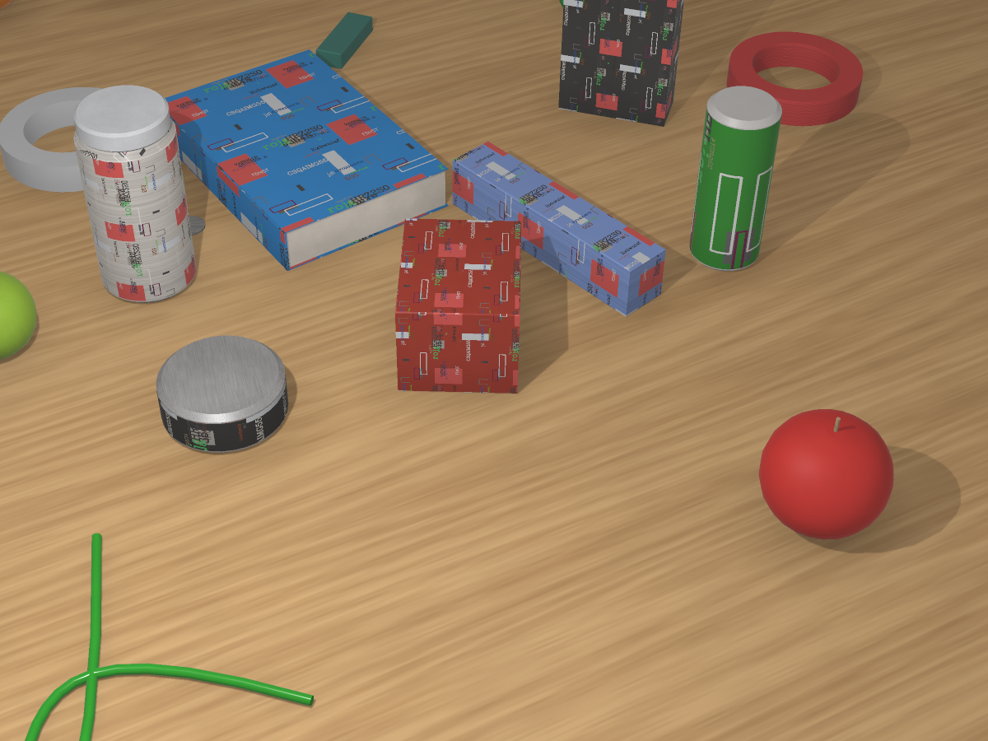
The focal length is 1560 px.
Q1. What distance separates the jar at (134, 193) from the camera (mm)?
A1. Around 1065 mm.

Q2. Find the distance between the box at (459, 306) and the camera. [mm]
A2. Around 1029 mm.

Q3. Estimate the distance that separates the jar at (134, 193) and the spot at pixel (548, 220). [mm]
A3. Around 298 mm.

